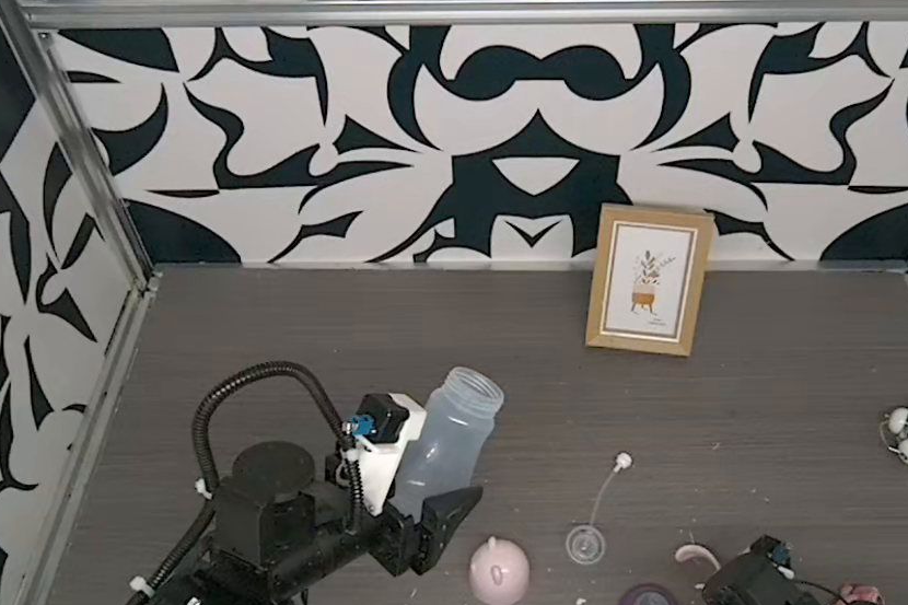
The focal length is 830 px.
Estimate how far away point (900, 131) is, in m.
1.104
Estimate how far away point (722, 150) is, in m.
1.129
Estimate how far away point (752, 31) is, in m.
0.996
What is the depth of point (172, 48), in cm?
99.9
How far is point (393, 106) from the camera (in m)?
1.069
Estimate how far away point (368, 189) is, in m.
1.155
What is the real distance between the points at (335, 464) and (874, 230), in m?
0.921
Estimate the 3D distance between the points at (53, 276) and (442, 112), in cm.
53.8
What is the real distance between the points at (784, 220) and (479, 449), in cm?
72.4
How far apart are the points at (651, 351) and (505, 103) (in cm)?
37.7
